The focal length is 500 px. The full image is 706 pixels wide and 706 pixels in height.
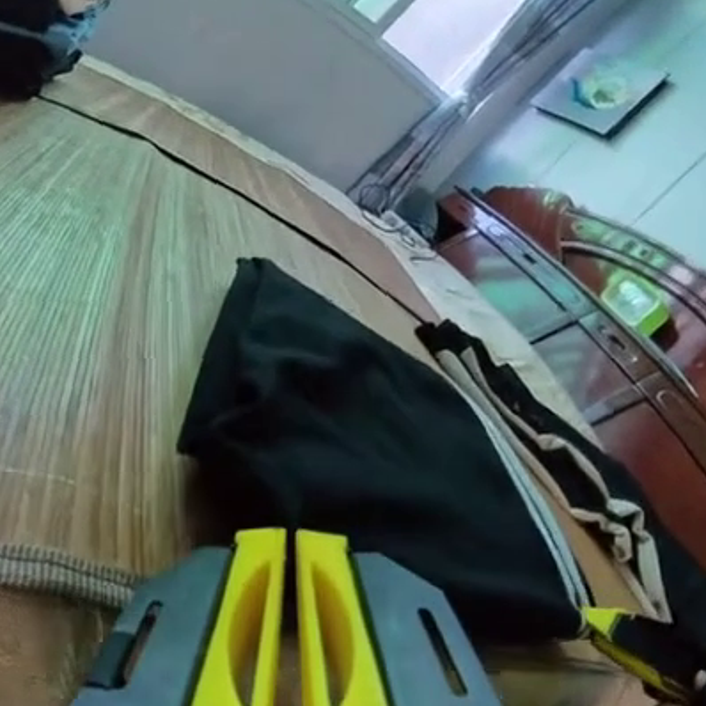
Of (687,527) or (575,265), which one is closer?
(687,527)

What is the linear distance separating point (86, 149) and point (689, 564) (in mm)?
1043

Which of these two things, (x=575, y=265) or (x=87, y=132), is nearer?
(x=87, y=132)

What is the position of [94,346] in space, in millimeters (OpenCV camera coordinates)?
(-123, -10, 228)

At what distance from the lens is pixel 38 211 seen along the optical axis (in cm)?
31.1

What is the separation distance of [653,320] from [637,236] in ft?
1.218

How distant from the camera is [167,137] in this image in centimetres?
77.5

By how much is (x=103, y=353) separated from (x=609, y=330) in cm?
127.4

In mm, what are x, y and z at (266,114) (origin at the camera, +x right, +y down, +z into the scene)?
(-296, -949, 1918)

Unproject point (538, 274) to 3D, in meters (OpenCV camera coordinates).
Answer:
(0.547, -0.259, 1.504)

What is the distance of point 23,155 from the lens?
0.384 metres

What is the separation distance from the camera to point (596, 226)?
1613mm

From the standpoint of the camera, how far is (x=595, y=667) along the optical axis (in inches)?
13.12

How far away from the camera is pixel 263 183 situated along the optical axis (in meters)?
0.939

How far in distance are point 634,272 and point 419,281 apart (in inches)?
26.07

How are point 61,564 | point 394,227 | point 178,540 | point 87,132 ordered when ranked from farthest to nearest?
point 394,227 → point 87,132 → point 178,540 → point 61,564

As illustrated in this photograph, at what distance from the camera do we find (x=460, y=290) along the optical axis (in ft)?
4.788

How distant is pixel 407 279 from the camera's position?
1.182 meters

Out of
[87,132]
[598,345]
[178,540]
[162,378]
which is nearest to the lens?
[178,540]

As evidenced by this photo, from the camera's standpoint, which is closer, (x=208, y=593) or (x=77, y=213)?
(x=208, y=593)

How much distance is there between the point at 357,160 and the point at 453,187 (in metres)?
0.430

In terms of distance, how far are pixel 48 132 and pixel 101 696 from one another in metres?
0.588

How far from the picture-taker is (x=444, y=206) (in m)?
2.035
